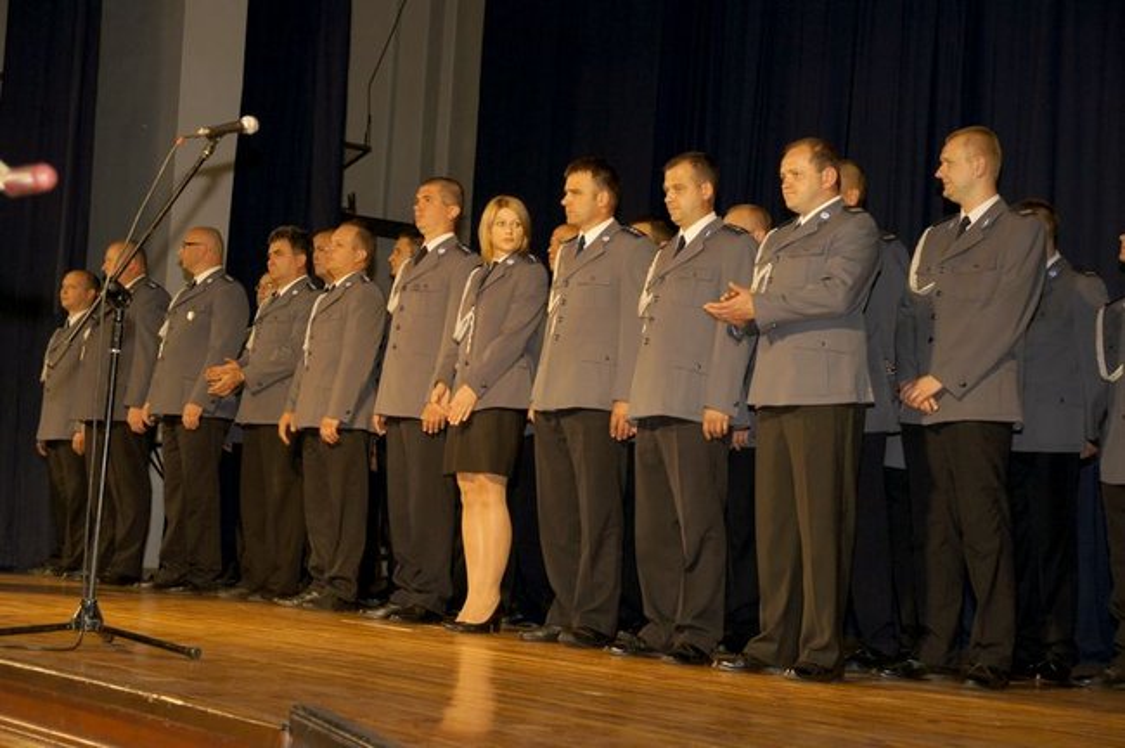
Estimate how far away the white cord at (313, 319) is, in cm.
965.0
